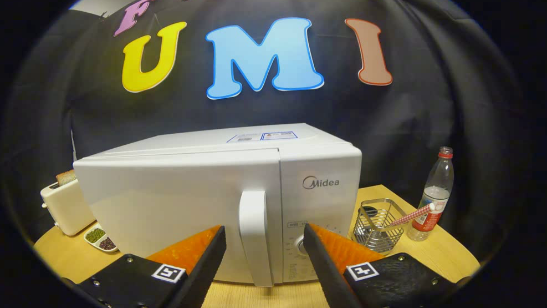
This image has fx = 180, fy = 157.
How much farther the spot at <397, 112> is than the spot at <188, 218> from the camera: 305 millimetres.
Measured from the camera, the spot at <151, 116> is 495 millimetres away.
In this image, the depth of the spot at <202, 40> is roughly 441 millimetres.
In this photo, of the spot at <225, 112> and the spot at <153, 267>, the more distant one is the spot at <225, 112>.
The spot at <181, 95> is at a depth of 486 millimetres.
